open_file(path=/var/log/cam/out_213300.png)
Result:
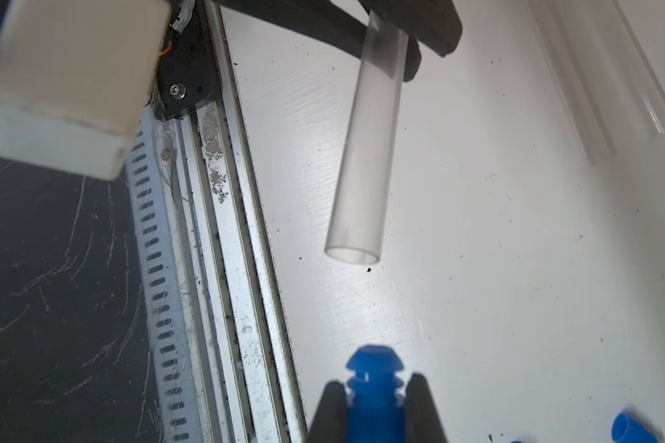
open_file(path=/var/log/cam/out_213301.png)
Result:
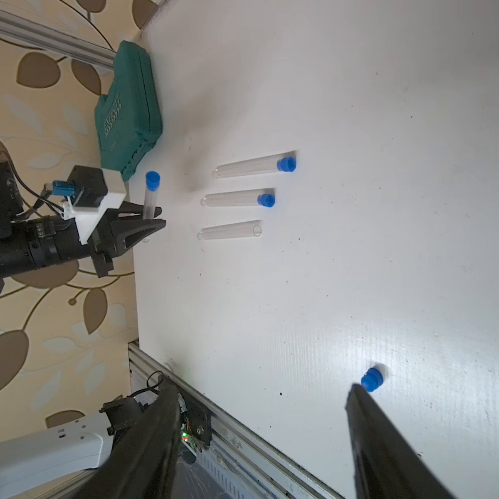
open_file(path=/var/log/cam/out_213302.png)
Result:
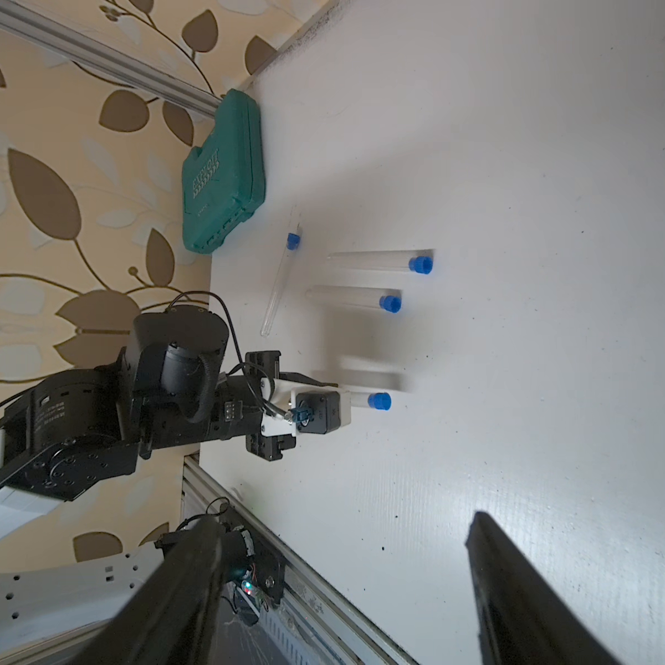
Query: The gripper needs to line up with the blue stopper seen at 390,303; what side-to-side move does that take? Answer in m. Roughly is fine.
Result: Looks like 0.05 meters right.
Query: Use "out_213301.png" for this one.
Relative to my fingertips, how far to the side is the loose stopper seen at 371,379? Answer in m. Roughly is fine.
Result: Close to 0.11 meters right.
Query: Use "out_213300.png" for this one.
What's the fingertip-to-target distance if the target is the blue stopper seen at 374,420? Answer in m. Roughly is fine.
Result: The gap is 0.01 meters.
